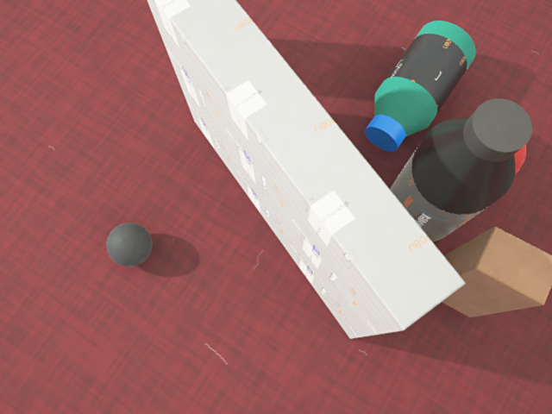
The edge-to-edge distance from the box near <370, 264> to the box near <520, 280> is 34 millimeters.
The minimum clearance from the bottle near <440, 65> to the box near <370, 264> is 72 millimeters.
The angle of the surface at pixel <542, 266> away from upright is 90 degrees.
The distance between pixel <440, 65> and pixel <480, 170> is 151 millimeters.
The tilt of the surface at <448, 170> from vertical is 27 degrees.
